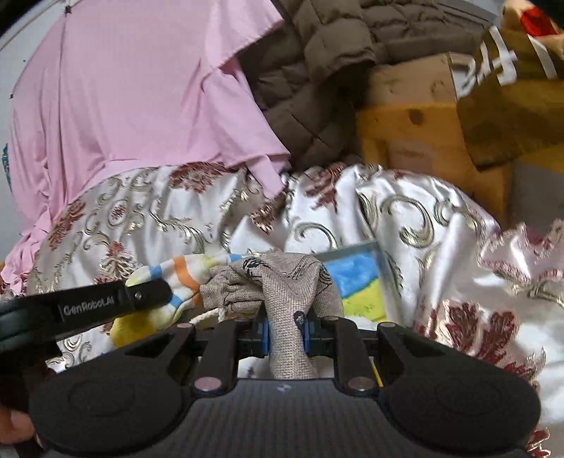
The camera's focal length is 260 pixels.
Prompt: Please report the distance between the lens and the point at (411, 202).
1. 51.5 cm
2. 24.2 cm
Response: 2

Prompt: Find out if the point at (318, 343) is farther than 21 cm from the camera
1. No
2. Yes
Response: 1

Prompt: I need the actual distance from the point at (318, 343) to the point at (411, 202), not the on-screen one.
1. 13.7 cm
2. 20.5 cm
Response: 2

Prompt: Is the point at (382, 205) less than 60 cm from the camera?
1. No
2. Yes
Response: 2

